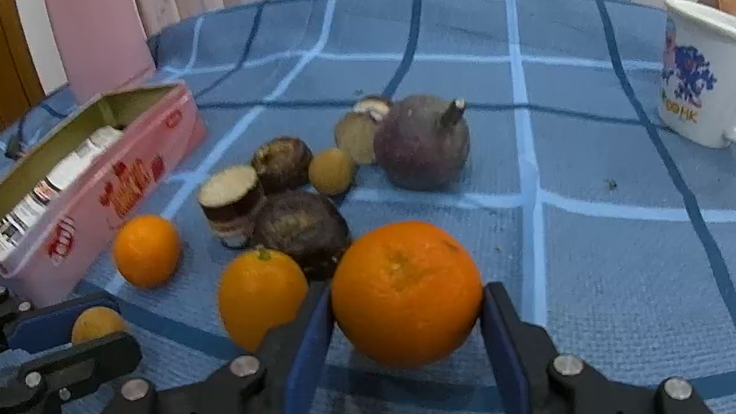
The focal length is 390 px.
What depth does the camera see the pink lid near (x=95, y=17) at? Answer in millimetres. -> 336
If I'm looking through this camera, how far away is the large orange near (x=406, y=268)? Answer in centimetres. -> 10.4
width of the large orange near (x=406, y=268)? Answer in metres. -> 0.044
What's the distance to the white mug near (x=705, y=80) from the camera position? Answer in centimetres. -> 19.9
